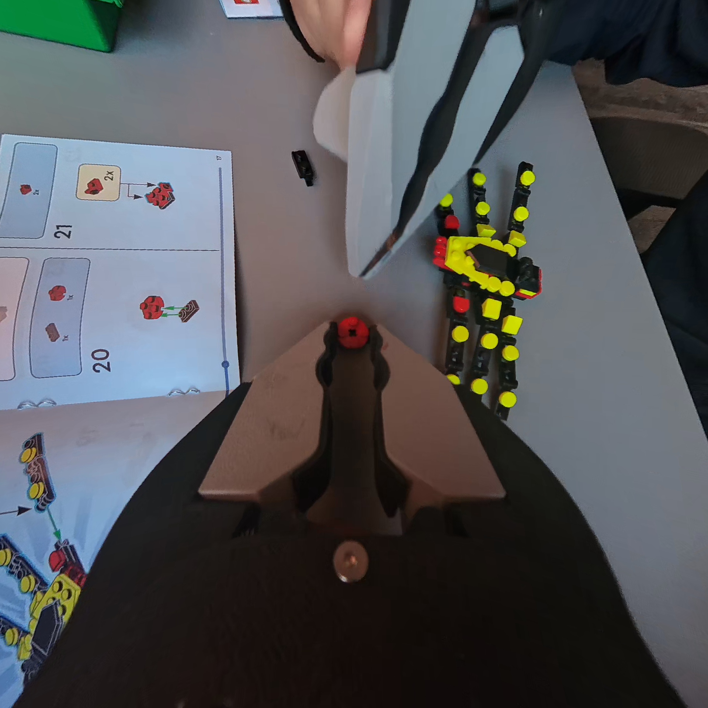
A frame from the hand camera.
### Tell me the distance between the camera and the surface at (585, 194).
Approximately 21.6 cm.

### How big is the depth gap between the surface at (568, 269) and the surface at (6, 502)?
Around 9.3 cm, I think.

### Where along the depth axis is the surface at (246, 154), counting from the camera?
Close to 16.7 cm.

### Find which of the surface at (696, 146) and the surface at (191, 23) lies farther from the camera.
The surface at (696, 146) is deeper.

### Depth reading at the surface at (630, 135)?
Somewhere near 31.1 cm.

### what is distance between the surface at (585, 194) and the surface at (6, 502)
About 35.2 cm apart.

